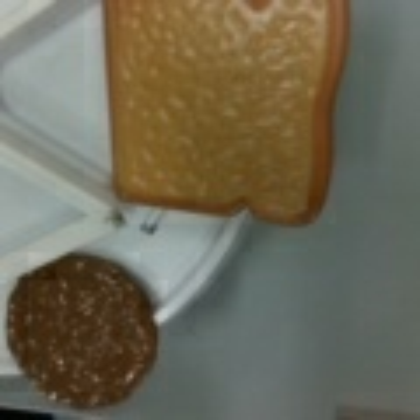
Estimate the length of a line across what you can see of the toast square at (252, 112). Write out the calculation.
True span ~ 7.9 cm
Edge pixels: (110, 112), (330, 112)
Span in the image = 330 - 110 = 220 px
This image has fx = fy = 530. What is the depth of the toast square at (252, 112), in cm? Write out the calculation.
Depth = focal length * true span / span in the image = 530 * 7.9 / 220 = 19.0 cm
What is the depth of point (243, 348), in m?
0.343
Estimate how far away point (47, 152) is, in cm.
21.1
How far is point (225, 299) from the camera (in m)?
0.332
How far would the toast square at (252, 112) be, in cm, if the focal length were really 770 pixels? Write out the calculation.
Depth = focal length * true span / span in the image = 770 * 7.9 / 220 = 27.6 cm
